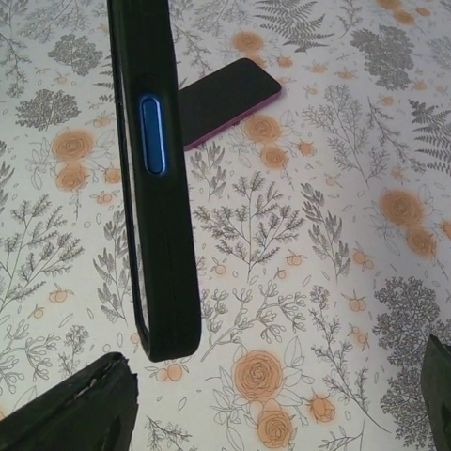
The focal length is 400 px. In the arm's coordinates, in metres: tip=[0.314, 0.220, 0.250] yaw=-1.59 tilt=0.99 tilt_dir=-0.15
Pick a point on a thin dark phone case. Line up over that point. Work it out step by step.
Thin dark phone case: pixel (144, 56)
Going straight down, the gripper lands at: (233, 437)
Error right in the picture ~ -0.039 m
Error up in the picture ~ 0.061 m
Picture right, in the arm's axes = (cos(yaw), sin(yaw)) = (cos(-1.59), sin(-1.59)) = (-0.019, -1.000)
Picture up, in the arm's axes = (-sin(yaw), cos(yaw)) = (1.000, -0.019)
Move = error right * picture right + error up * picture up = -0.039 * (-0.019, -1.000) + 0.061 * (1.000, -0.019) = (0.062, 0.038) m
Goal = tip + move = (0.314, 0.220) + (0.062, 0.038) = (0.376, 0.258) m
Distance to move = sqrt(0.062**2 + 0.038**2) = 0.073 m
Lined up already (within 0.02 m)? 0.073 >= 0.02, so no
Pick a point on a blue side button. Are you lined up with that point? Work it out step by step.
Blue side button: pixel (154, 154)
Going straight down, the gripper lands at: (233, 437)
Error right in the picture ~ -0.034 m
Error up in the picture ~ 0.041 m
Picture right, in the arm's axes = (cos(yaw), sin(yaw)) = (cos(-1.59), sin(-1.59)) = (-0.019, -1.000)
Picture up, in the arm's axes = (-sin(yaw), cos(yaw)) = (1.000, -0.019)
Move = error right * picture right + error up * picture up = -0.034 * (-0.019, -1.000) + 0.041 * (1.000, -0.019) = (0.042, 0.033) m
Goal = tip + move = (0.314, 0.220) + (0.042, 0.033) = (0.356, 0.253) m
Distance to move = sqrt(0.042**2 + 0.033**2) = 0.053 m
Lined up (within 0.02 m)? 0.053 >= 0.02, so no
